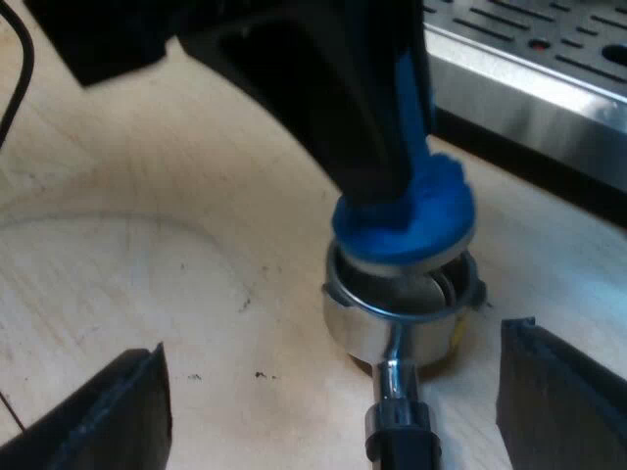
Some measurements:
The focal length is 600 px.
**Report the depth value at pixel x=537, y=53.
(a) 175 mm
(b) 298 mm**
(b)

**Report the depth value at pixel x=332, y=53.
(a) 144 mm
(b) 99 mm**
(a)

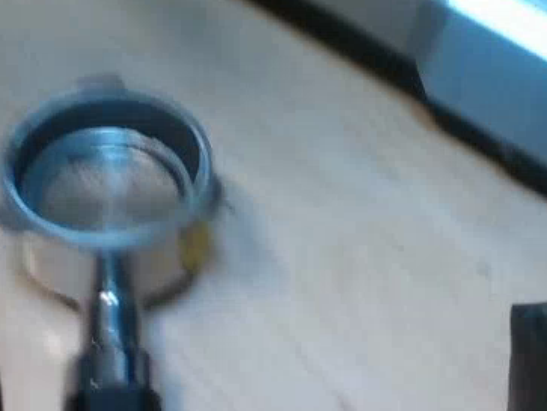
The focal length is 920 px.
**Report the depth value at pixel x=460, y=38.
(a) 299 mm
(b) 646 mm**
(a)

**Report the depth value at pixel x=112, y=378.
(a) 59 mm
(b) 236 mm
(c) 30 mm
(d) 118 mm**
(b)

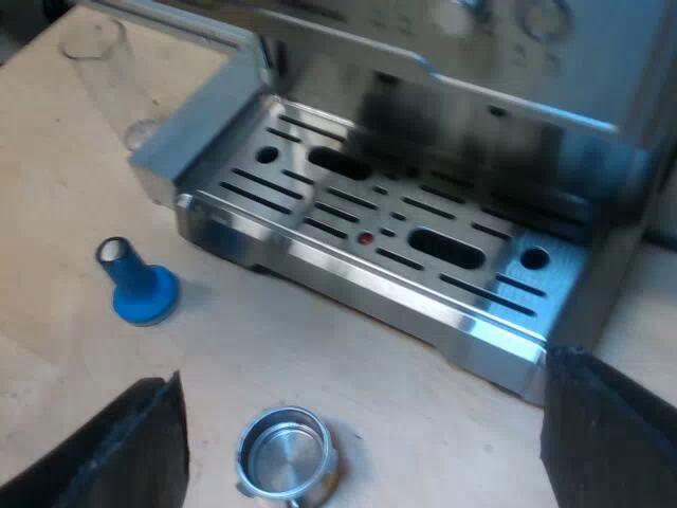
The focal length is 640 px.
**Report the depth value at pixel x=65, y=306.
(a) 519 mm
(b) 260 mm
(c) 1038 mm**
(a)

**Report the depth value at pixel x=391, y=183.
(a) 126 mm
(b) 483 mm
(c) 246 mm**
(b)

